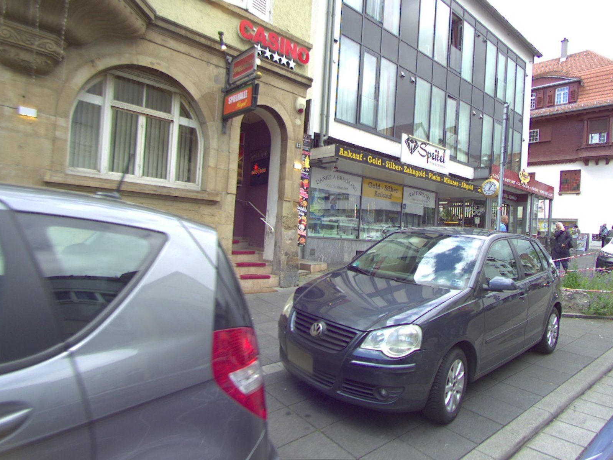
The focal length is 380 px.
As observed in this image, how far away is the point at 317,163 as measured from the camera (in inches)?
441

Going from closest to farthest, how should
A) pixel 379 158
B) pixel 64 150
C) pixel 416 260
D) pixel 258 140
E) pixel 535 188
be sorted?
pixel 416 260, pixel 64 150, pixel 258 140, pixel 379 158, pixel 535 188

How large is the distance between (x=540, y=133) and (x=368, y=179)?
21588 mm

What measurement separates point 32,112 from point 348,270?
4.51 metres

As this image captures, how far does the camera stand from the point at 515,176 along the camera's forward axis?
17.9 metres

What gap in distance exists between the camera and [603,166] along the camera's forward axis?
2486 centimetres

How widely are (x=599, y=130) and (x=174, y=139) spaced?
29.0m

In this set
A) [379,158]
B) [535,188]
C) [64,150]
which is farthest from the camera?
[535,188]

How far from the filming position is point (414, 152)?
12980mm

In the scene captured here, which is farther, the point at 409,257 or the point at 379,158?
the point at 379,158

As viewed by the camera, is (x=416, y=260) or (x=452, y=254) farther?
(x=416, y=260)

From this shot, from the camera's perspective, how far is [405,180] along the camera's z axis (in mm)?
13978

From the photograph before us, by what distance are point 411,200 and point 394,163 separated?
350 centimetres

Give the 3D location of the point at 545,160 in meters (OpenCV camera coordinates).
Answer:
(17.70, -4.93, 27.34)

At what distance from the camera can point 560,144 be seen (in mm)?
26678

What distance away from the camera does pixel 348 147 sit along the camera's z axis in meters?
10.7

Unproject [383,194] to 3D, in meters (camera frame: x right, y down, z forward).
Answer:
(2.85, -1.27, 13.91)

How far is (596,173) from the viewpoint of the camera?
2514cm

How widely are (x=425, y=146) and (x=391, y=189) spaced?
194 centimetres

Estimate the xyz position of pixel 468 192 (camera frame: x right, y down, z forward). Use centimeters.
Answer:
(701, -155, 1612)

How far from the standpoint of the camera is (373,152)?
13.2m

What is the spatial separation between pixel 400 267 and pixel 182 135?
462 centimetres
